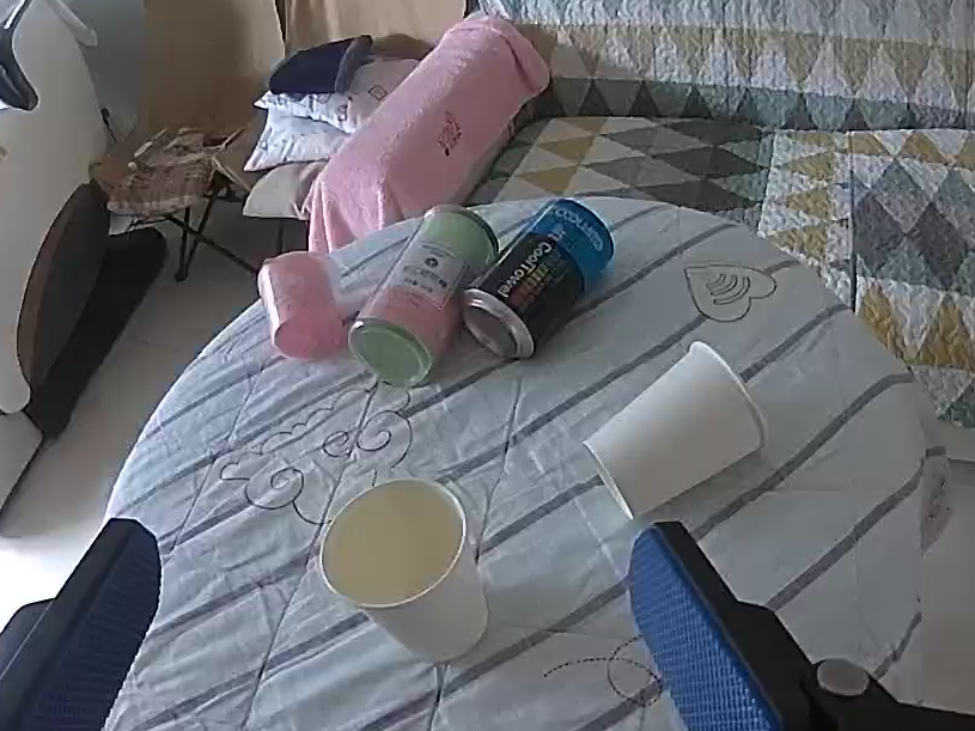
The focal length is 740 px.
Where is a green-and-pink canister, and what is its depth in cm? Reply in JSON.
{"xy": [407, 323], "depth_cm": 50.8}
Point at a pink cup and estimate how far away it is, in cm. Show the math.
Pixel: (294, 285)
Edges: (289, 253), (315, 358)
Size in the image = sqrt((315 - 289)^2 + (358 - 253)^2) = 108 px
Physical size ≈ 9.0 cm
Depth = focal length * physical size / size in the image = 740 * 9.0 / 108 = 61.7 cm
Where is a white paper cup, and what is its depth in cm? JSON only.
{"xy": [401, 555], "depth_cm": 34.2}
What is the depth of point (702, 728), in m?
0.089
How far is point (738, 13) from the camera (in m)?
1.171
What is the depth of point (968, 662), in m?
0.732
